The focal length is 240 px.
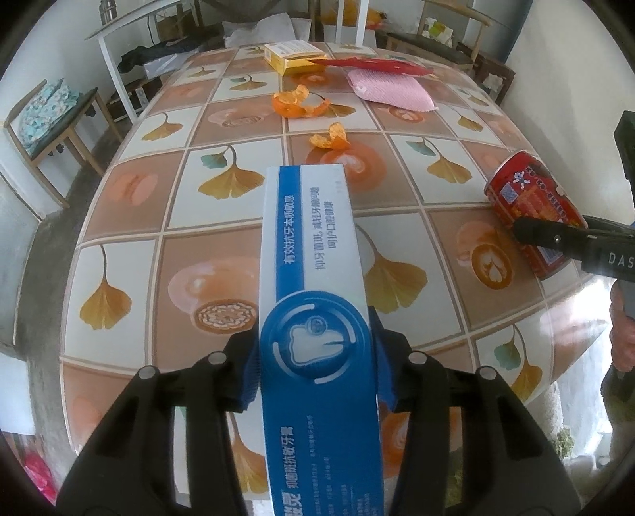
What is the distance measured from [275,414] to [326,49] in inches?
21.83

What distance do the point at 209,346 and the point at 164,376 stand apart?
57 millimetres

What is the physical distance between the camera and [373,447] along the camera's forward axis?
69 mm

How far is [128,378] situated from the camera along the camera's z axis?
103 millimetres

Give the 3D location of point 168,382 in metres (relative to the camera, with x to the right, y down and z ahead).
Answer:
(-0.052, 0.045, 0.064)

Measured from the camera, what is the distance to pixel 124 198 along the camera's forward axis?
0.540 ft

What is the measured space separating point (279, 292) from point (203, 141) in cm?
19.4

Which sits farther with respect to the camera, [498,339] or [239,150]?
[239,150]

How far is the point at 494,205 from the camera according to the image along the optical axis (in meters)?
0.160

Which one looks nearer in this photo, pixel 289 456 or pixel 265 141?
pixel 289 456

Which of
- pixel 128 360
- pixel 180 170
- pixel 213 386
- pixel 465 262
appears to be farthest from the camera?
pixel 180 170

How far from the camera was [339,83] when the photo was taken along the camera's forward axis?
276 millimetres

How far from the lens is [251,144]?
0.666 ft

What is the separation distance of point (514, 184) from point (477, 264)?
0.225 feet

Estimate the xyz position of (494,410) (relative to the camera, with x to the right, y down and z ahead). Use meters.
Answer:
(0.051, 0.046, 0.046)

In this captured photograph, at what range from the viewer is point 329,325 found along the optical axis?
0.308ft

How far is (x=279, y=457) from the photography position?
0.218ft

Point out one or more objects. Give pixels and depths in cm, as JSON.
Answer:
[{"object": "blue-and-white toothpaste box", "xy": [314, 254], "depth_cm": 11.0}]
